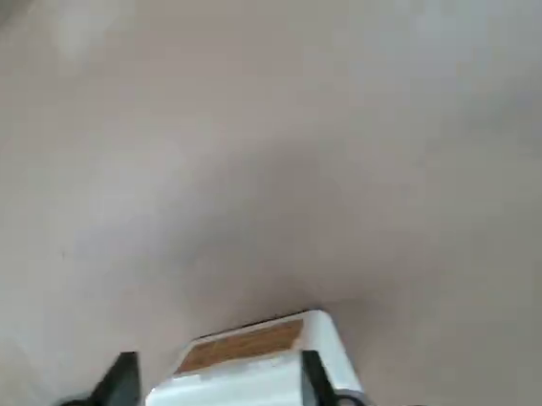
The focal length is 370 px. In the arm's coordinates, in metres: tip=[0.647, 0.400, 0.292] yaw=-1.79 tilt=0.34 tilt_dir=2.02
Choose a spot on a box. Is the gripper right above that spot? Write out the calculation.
Box: at (242, 396)
Where the gripper would land: (303, 202)
Offset right in the image ≈ -0.036 m
Offset up in the image ≈ -0.164 m
Image right, in the arm's axes = (cos(yaw), sin(yaw)) = (cos(-1.79), sin(-1.79)) = (-0.217, -0.976)
Image up, in the arm's axes = (-sin(yaw), cos(yaw)) = (0.976, -0.217)
Move = offset right · image right + offset up · image up = -0.036 · (-0.217, -0.976) + (-0.164) · (0.976, -0.217) = (-0.152, 0.071) m
New position = tip + move = (0.647, 0.400) + (-0.152, 0.071) = (0.495, 0.471) m
Distance to move = √((-0.152)² + 0.071²) = 0.168 m
Lined up (within 0.02 m)? 0.168 ≥ 0.02, so no
